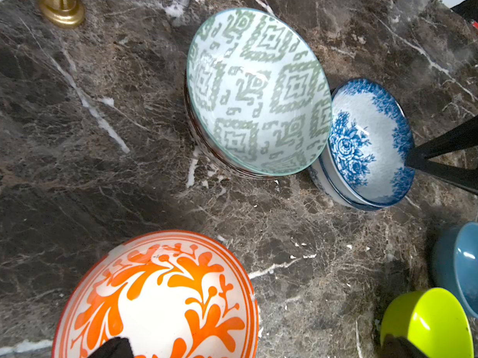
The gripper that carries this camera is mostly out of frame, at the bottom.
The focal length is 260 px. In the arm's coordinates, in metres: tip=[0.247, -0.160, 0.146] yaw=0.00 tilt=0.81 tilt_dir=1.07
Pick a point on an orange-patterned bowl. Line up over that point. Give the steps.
Orange-patterned bowl: pixel (166, 293)
Spot straight below the gripper: (185, 305)
Gap right in the picture ≈ -0.014 m
Gap up in the picture ≈ 0.009 m
Picture right, in the arm's axes = (cos(yaw), sin(yaw)) = (cos(0.00), sin(0.00)) = (1.000, 0.000)
Picture up, in the arm's axes = (-sin(yaw), cos(yaw)) = (0.000, 1.000)
Move = gap right * picture right + gap up * picture up = -0.014 * (1.000, 0.000) + 0.009 * (0.000, 1.000) = (-0.014, 0.009) m
New position = tip + move = (0.247, -0.160) + (-0.014, 0.009) = (0.233, -0.151) m
Distance to move = sqrt((-0.014)^2 + 0.009^2) = 0.017 m
Lined up before the move (within 0.02 m)? 0.017 < 0.02, so yes
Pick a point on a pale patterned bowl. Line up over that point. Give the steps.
Pale patterned bowl: pixel (259, 91)
Spot straight below the gripper: (185, 305)
Gap right in the picture ≈ 0.050 m
Gap up in the picture ≈ 0.171 m
Picture right, in the arm's axes = (cos(yaw), sin(yaw)) = (cos(0.00), sin(0.00)) = (1.000, 0.000)
Picture up, in the arm's axes = (-sin(yaw), cos(yaw)) = (0.000, 1.000)
Move = gap right * picture right + gap up * picture up = 0.050 * (1.000, 0.000) + 0.171 * (0.000, 1.000) = (0.050, 0.171) m
New position = tip + move = (0.247, -0.160) + (0.050, 0.171) = (0.297, 0.011) m
Distance to move = sqrt(0.050^2 + 0.171^2) = 0.178 m
Lined up before the move (within 0.02 m)? 0.178 >= 0.02, so no
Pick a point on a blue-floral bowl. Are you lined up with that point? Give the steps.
Blue-floral bowl: pixel (370, 143)
Spot straight below the gripper: (185, 305)
Gap right in the picture ≈ 0.188 m
Gap up in the picture ≈ 0.152 m
Picture right, in the arm's axes = (cos(yaw), sin(yaw)) = (cos(0.00), sin(0.00)) = (1.000, 0.000)
Picture up, in the arm's axes = (-sin(yaw), cos(yaw)) = (0.000, 1.000)
Move = gap right * picture right + gap up * picture up = 0.188 * (1.000, 0.000) + 0.152 * (0.000, 1.000) = (0.188, 0.152) m
New position = tip + move = (0.247, -0.160) + (0.188, 0.152) = (0.435, -0.008) m
Distance to move = sqrt(0.188^2 + 0.152^2) = 0.242 m
Lined up (within 0.02 m)? 0.242 >= 0.02, so no
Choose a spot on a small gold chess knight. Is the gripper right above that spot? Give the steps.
Small gold chess knight: pixel (60, 4)
Spot straight below the gripper: (185, 305)
Gap right in the picture ≈ -0.103 m
Gap up in the picture ≈ 0.200 m
Picture right, in the arm's axes = (cos(yaw), sin(yaw)) = (cos(0.00), sin(0.00)) = (1.000, 0.000)
Picture up, in the arm's axes = (-sin(yaw), cos(yaw)) = (0.000, 1.000)
Move = gap right * picture right + gap up * picture up = -0.103 * (1.000, 0.000) + 0.200 * (0.000, 1.000) = (-0.103, 0.200) m
New position = tip + move = (0.247, -0.160) + (-0.103, 0.200) = (0.144, 0.040) m
Distance to move = sqrt((-0.103)^2 + 0.200^2) = 0.225 m
Lined up (within 0.02 m)? 0.225 >= 0.02, so no
